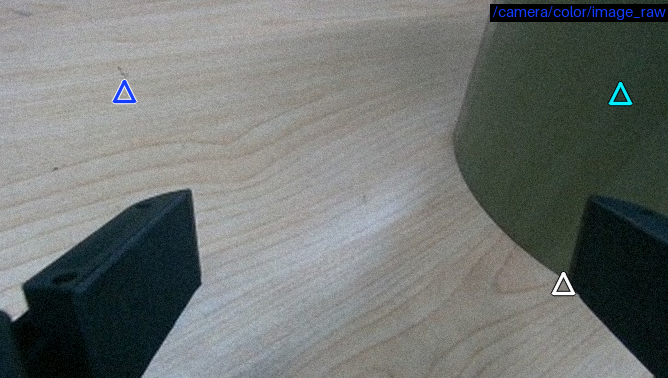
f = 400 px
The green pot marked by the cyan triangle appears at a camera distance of 11cm.
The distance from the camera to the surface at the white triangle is 15cm.
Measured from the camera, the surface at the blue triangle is 20cm away.
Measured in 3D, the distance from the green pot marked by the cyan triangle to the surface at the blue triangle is 21cm.
